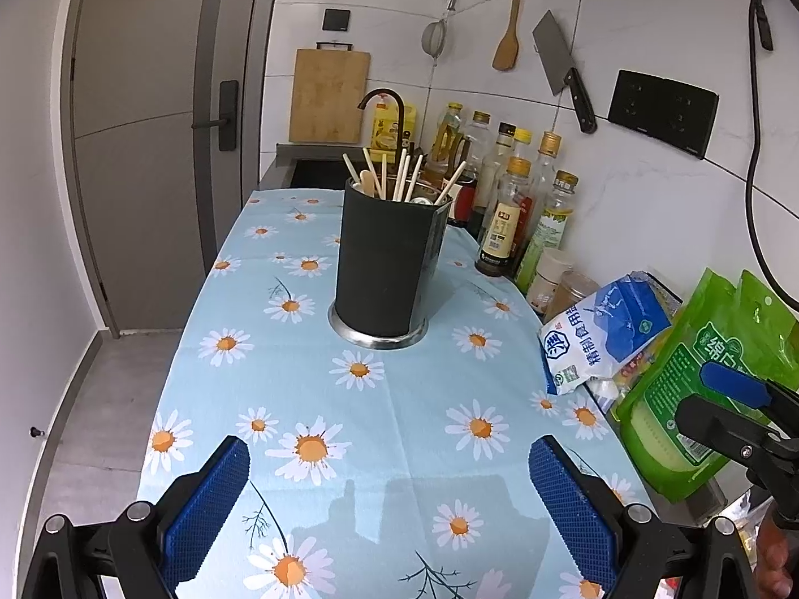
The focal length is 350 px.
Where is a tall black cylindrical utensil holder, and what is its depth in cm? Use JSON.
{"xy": [388, 241], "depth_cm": 30.9}
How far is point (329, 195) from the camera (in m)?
0.764
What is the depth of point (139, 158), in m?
0.962
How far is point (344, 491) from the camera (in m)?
0.250
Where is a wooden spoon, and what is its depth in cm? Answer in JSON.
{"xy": [501, 60], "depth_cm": 55.7}
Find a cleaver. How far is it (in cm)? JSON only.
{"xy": [561, 70], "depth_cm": 39.9}
